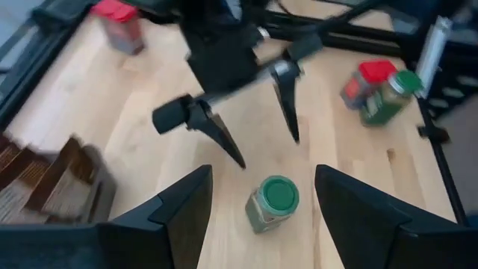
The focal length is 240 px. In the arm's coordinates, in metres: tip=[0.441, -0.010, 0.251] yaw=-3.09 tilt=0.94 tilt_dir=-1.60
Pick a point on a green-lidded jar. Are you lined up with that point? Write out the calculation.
Green-lidded jar: pixel (272, 202)
Where the gripper would land, going straight down: (227, 256)
Error right in the picture ~ 0.039 m
Error up in the picture ~ 0.039 m
Picture right, in the arm's axes = (cos(yaw), sin(yaw)) = (cos(-3.09), sin(-3.09)) = (-0.999, -0.052)
Picture up, in the arm's axes = (-sin(yaw), cos(yaw)) = (0.052, -0.999)
Move = error right * picture right + error up * picture up = 0.039 * (-0.999, -0.052) + 0.039 * (0.052, -0.999) = (-0.037, -0.041) m
Goal = tip + move = (0.441, -0.010) + (-0.037, -0.041) = (0.404, -0.051) m
Distance to move = sqrt((-0.037)**2 + (-0.041)**2) = 0.055 m
Lined up (within 0.02 m)? 0.055 >= 0.02, so no
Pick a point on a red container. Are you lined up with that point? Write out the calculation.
Red container: pixel (116, 13)
Where the gripper would land, going straight down: (227, 256)
Error right in the picture ~ -0.211 m
Error up in the picture ~ 0.360 m
Picture right, in the arm's axes = (cos(yaw), sin(yaw)) = (cos(-3.09), sin(-3.09)) = (-0.999, -0.052)
Picture up, in the arm's axes = (-sin(yaw), cos(yaw)) = (0.052, -0.999)
Move = error right * picture right + error up * picture up = -0.211 * (-0.999, -0.052) + 0.360 * (0.052, -0.999) = (0.230, -0.349) m
Goal = tip + move = (0.441, -0.010) + (0.230, -0.349) = (0.671, -0.359) m
Distance to move = sqrt(0.230**2 + (-0.349)**2) = 0.418 m
Lined up (within 0.02 m)? 0.418 >= 0.02, so no
